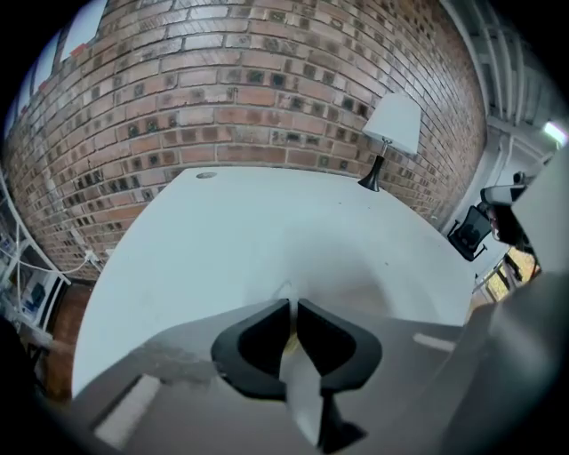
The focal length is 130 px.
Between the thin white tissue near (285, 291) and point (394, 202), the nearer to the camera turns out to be the thin white tissue near (285, 291).
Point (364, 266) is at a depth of 170 mm.
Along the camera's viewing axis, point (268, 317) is 75 mm out.
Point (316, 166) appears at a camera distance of 506 mm.
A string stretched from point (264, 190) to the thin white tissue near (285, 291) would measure 233 mm.
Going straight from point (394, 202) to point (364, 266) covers 429 mm.
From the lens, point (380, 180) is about 636 mm away.
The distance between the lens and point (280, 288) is 133 mm.
